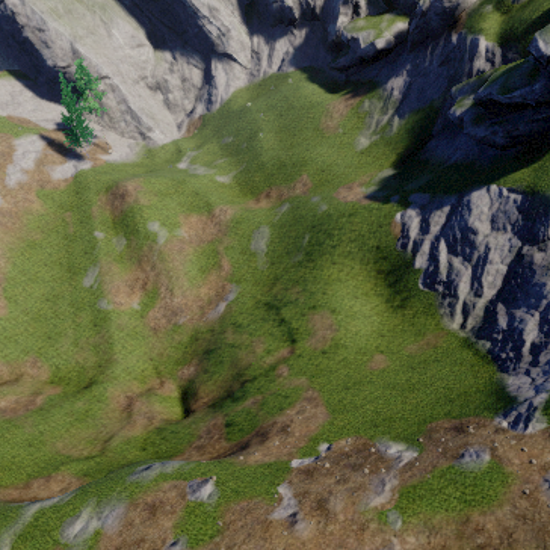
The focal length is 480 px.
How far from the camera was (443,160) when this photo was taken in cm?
4759

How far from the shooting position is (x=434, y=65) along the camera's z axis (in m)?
57.9

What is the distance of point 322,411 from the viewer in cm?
3151

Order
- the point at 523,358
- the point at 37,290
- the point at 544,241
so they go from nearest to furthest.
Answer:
the point at 523,358, the point at 544,241, the point at 37,290

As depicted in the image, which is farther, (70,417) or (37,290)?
(37,290)

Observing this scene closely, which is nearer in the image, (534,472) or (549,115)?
(534,472)

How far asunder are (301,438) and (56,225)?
43.0 meters

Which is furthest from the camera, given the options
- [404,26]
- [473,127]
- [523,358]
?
[404,26]

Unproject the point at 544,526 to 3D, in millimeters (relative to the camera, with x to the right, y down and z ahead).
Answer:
(10298, 9810, 18873)

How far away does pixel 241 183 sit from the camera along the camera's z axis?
207ft

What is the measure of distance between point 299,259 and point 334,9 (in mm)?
40570

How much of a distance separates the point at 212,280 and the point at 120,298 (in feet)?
32.3

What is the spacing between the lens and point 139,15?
258 feet

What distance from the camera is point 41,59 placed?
230 feet

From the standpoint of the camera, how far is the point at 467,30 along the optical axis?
55.1 metres

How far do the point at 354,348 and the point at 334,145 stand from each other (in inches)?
1219

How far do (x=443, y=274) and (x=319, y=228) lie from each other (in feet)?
43.3

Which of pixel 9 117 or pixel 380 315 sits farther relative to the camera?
pixel 9 117

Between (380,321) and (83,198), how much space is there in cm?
3995

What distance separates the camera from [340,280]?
44.5 metres

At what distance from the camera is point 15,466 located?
32126 mm

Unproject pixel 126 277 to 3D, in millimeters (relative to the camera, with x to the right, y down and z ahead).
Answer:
(-16389, 453, 51466)

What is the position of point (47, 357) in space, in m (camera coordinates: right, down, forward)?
(-22.40, 8.17, 44.66)
